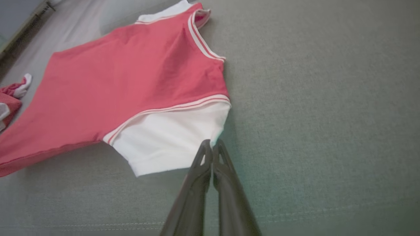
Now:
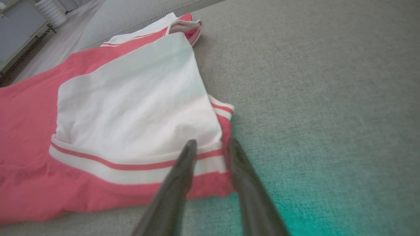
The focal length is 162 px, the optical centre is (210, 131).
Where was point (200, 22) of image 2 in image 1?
[210, 11]
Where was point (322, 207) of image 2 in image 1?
[261, 93]
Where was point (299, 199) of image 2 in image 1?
[252, 91]
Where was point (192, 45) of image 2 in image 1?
[203, 24]
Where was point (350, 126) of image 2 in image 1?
[279, 63]
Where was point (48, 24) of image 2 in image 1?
[47, 2]
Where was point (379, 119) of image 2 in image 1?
[292, 59]
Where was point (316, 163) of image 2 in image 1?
[261, 77]
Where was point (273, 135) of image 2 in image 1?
[244, 68]
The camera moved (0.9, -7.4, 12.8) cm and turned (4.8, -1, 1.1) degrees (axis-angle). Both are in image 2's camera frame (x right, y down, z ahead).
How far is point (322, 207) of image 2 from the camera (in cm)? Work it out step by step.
Same point in image 1: (261, 93)
Lens distortion: small
Without the rotation = (261, 93) rotated by (-4.8, 1, -1.1) degrees = (263, 106)
Disparity in y = 106 - 207 = -101 px
Pixels from centre = 106 - 131 = -25 px
Depth = (focal length * move down - pixels from centre * move ahead) / disparity = (162 * (-7.4) - (-25) * 12.8) / (-101) = (-1198.8 - (-320)) / (-101) = -878.8 / (-101) = 8.7 cm
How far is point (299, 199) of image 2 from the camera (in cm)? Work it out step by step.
Same point in image 1: (252, 91)
Lens distortion: small
Without the rotation = (252, 91) rotated by (-4.8, 1, -1.1) degrees = (254, 104)
Disparity in y = 104 - 199 = -95 px
Pixels from centre = 104 - 131 = -27 px
Depth = (focal length * move down - pixels from centre * move ahead) / disparity = (162 * (-7.4) - (-27) * 12.8) / (-95) = (-1198.8 - (-345.6)) / (-95) = -853.2 / (-95) = 9.0 cm
